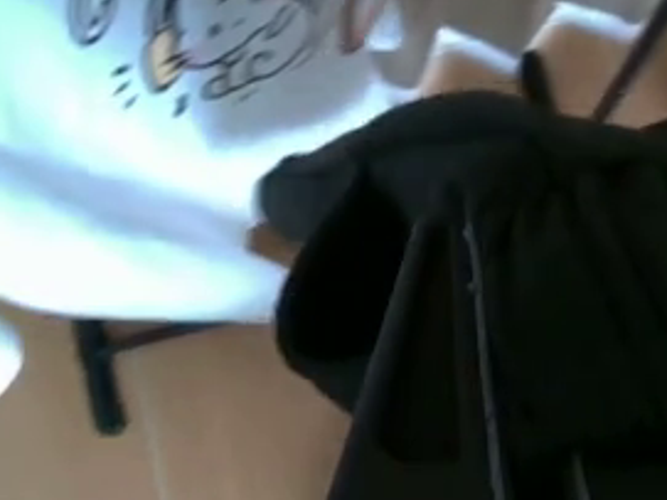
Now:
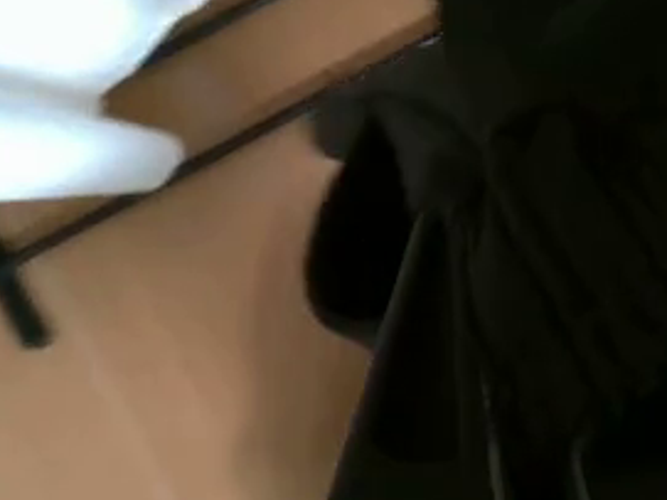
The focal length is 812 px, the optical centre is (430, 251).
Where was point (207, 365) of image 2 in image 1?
[262, 489]
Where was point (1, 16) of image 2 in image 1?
[219, 164]
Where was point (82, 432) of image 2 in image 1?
out of view
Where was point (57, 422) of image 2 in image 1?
out of view
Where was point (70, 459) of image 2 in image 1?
out of view
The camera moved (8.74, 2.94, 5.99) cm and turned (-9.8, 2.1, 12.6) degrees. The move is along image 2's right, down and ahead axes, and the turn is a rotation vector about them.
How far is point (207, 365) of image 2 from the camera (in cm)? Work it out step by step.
Same point in image 1: (262, 489)
Lens distortion: small
With the camera's turn undone = (262, 489) rotated by (9.8, -2.1, -12.6) degrees = (277, 379)
Shift in x = 277 - 207 = 70 px
Pixels from centre = 277 - 430 = -153 px
Depth = (focal length · move right - pixels from centre · move ahead) / shift = (812 · 8.74 - (-153) · 5.99) / 70 = (7096.88 - (-916.47)) / 70 = 8013.35 / 70 = 114.5 cm
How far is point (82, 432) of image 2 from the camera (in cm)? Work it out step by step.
Same point in image 1: out of view, so can't triangulate
Depth by eye ≈ 112.2 cm
